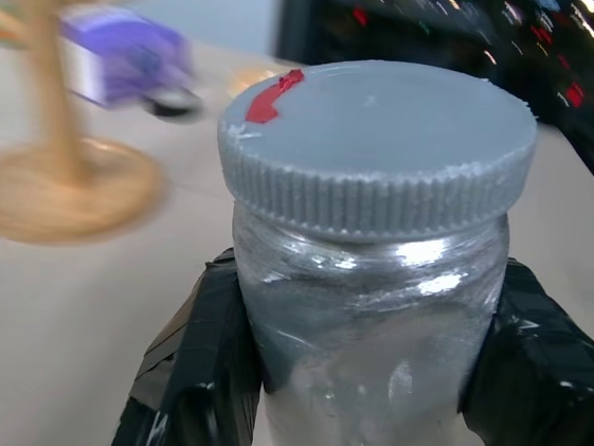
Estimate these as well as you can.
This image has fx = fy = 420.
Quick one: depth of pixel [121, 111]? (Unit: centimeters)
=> It's roughly 41.5 centimetres from the lens.
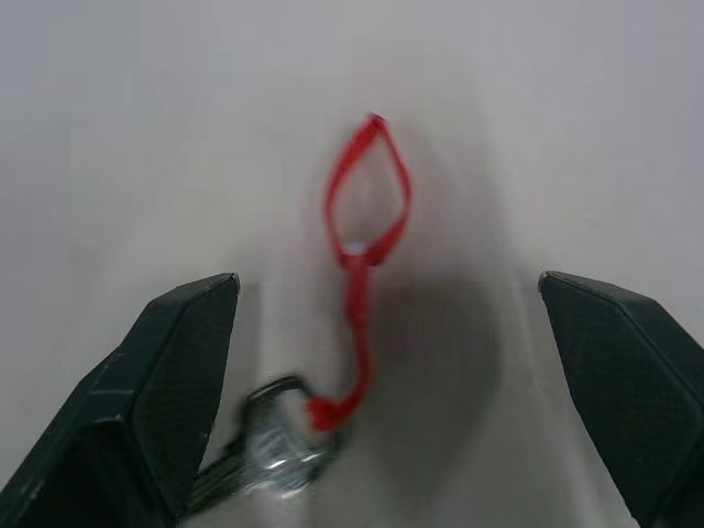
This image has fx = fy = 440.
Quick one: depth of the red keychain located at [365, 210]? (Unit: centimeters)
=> It's roughly 12.3 centimetres from the lens.
